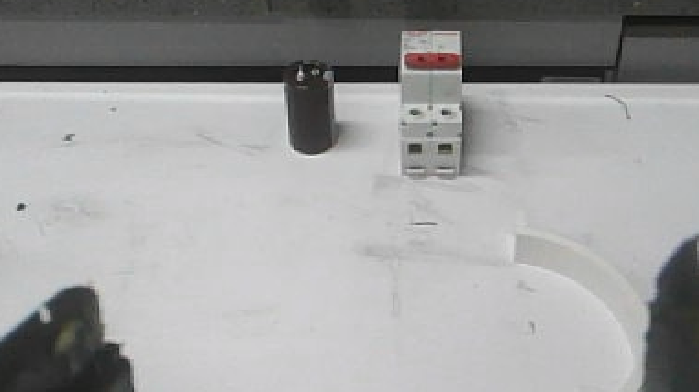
Is the breaker seen at [428, 101] less than 40 in from the gripper's fingertips? Yes.
